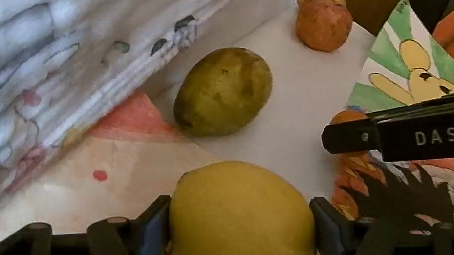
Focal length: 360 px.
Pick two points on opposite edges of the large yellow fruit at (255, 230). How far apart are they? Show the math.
True span ≈ 5.2 cm
Edges: (171, 230), (313, 230)
Span in the image = 313 - 171 = 142 px
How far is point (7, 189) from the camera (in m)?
0.113
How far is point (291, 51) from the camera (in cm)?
37.2
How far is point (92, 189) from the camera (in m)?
0.165
